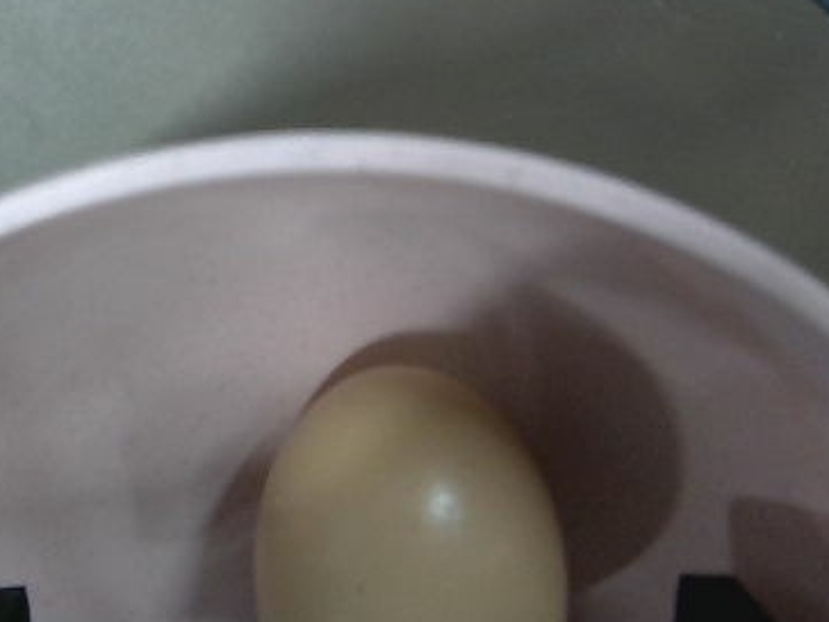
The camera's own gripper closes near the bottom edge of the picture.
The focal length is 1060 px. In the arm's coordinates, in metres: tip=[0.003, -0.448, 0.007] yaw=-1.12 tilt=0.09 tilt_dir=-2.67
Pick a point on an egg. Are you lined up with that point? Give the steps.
Egg: pixel (411, 559)
Going straight down, the gripper lands at: (345, 610)
Error right in the image ≈ 0.007 m
Error up in the image ≈ 0.019 m
Image right, in the arm's axes = (cos(yaw), sin(yaw)) = (cos(-1.12), sin(-1.12)) = (0.436, -0.900)
Image up, in the arm's axes = (-sin(yaw), cos(yaw)) = (0.900, 0.436)
Move = error right × image right + error up × image up = 0.007 × (0.436, -0.900) + 0.019 × (0.900, 0.436) = (0.020, 0.002) m
Target = tip + move = (0.003, -0.448) + (0.020, 0.002) = (0.023, -0.446) m
Length of the move = √(0.020² + 0.002²) = 0.02010 m
Lined up (within 0.02 m)? 0.02010 ≥ 0.02, so no
